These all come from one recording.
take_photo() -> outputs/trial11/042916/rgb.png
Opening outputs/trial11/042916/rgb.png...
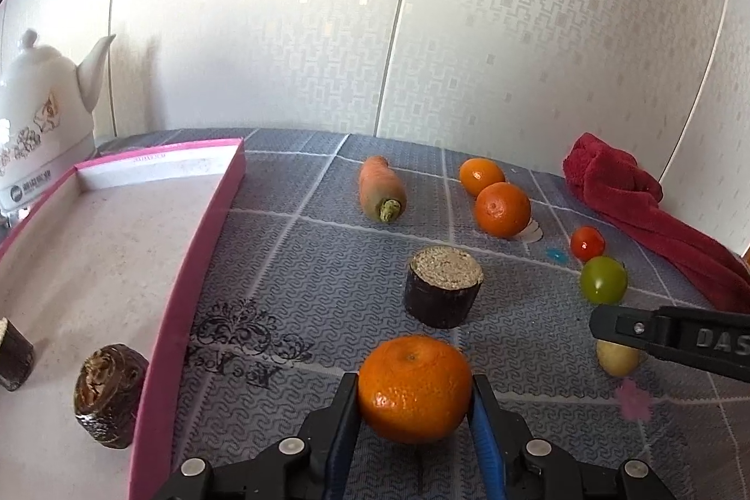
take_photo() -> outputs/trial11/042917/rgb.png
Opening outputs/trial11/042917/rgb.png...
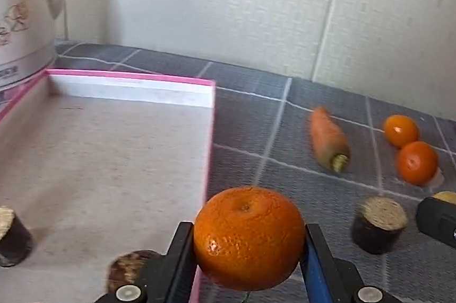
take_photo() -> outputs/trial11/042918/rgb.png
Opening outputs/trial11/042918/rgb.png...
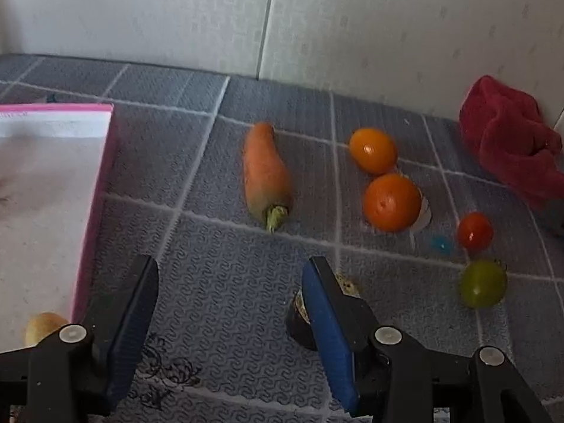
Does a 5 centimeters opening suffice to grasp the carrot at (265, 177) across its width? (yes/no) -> Yes.
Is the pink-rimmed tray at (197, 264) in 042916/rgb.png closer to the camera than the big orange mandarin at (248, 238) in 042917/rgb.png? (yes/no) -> No.
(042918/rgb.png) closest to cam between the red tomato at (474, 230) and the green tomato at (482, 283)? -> The green tomato.
